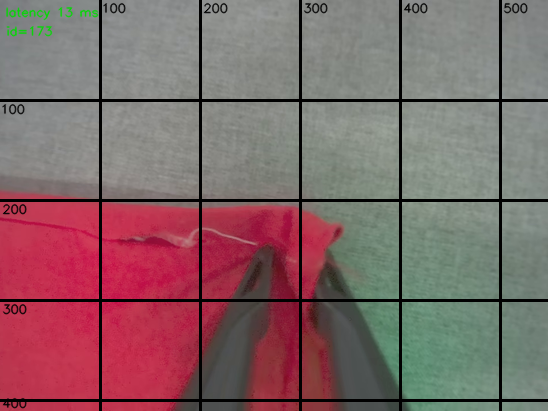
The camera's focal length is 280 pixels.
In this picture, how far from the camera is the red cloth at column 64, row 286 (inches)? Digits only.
4.0
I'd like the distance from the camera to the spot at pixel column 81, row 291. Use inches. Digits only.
3.9
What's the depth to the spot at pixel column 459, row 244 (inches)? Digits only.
4.1
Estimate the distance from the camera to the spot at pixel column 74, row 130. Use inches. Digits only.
4.6
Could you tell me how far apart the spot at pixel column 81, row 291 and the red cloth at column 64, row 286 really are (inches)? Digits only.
0.3
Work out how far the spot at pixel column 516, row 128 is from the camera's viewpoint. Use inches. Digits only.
4.2
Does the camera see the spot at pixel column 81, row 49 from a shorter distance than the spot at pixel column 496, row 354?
No.
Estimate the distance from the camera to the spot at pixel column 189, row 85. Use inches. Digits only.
4.6
